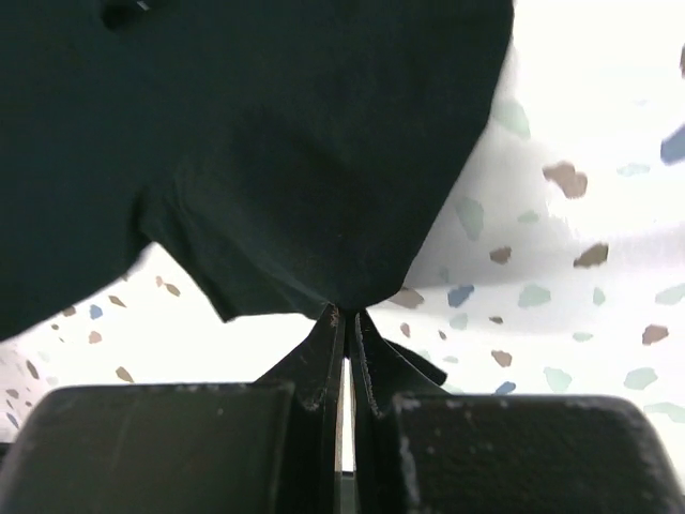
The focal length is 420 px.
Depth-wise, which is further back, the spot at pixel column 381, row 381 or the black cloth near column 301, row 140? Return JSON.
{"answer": "black cloth near column 301, row 140"}
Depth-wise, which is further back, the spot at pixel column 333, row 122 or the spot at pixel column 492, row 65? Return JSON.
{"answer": "spot at pixel column 333, row 122"}
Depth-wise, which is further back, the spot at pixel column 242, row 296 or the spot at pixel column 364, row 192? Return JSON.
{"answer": "spot at pixel column 242, row 296"}
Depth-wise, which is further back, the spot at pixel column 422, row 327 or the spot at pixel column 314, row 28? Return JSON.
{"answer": "spot at pixel column 422, row 327"}
